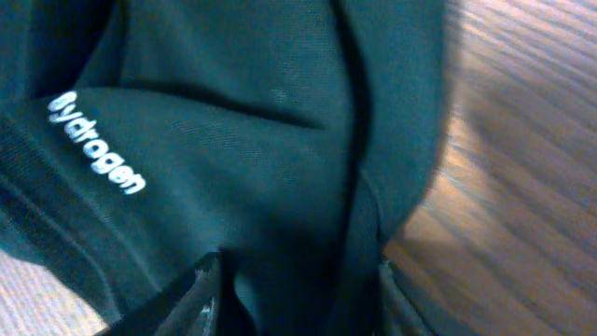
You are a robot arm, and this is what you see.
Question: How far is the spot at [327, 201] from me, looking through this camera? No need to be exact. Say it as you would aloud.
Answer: Ten centimetres

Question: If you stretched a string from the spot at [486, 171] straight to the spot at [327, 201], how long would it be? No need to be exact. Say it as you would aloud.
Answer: Six centimetres

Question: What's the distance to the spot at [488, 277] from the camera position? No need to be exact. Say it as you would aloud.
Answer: Ten centimetres

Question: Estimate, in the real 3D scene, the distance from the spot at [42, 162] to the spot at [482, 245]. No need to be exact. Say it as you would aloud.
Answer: Sixteen centimetres

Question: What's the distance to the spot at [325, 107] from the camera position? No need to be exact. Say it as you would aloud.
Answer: Eleven centimetres

